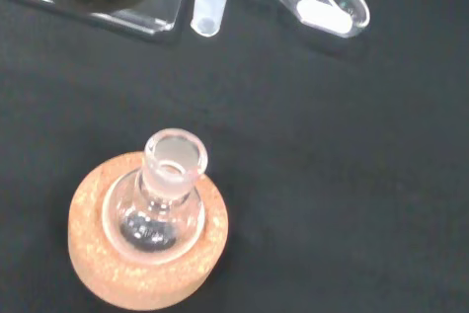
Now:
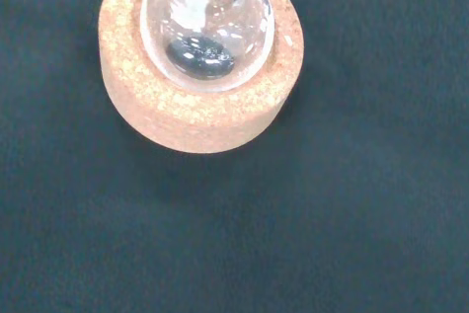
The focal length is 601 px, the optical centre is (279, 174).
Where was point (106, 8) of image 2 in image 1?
[75, 203]
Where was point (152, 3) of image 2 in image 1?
[112, 198]
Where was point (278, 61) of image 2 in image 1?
[208, 238]
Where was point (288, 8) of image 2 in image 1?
[217, 196]
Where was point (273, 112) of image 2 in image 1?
[204, 277]
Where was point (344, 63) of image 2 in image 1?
[262, 230]
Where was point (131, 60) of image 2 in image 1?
[93, 243]
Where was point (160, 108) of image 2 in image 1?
[114, 279]
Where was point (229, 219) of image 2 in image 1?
out of view
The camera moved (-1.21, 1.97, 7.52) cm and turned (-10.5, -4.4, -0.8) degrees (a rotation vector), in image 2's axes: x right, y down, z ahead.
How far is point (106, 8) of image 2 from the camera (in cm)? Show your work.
In image 1: (75, 203)
Lens distortion: small
With the camera's turn undone = (75, 203) rotated by (10.5, 4.4, 0.8) degrees = (124, 90)
Disparity in y = 90 − 8 = 82 px
Pixels from centre = 90 − 174 = -84 px
Depth = (focal length × move down − pixels from centre × move ahead) ÷ disparity = (601 × 1.97 − (-84) × 7.52) ÷ 82 = (1183.97 − (-631.68)) ÷ 82 = 1815.65 ÷ 82 = 22.1 cm
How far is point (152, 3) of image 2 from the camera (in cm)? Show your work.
In image 1: (112, 198)
Lens distortion: small
With the camera's turn undone = (112, 198) rotated by (10.5, 4.4, 0.8) degrees = (160, 86)
Disparity in y = 86 − 3 = 83 px
Pixels from centre = 86 − 174 = -88 px
Depth = (focal length × move down − pixels from centre × move ahead) ÷ disparity = (601 × 1.97 − (-88) × 7.52) ÷ 83 = (1183.97 − (-661.76)) ÷ 83 = 1845.73 ÷ 83 = 22.2 cm
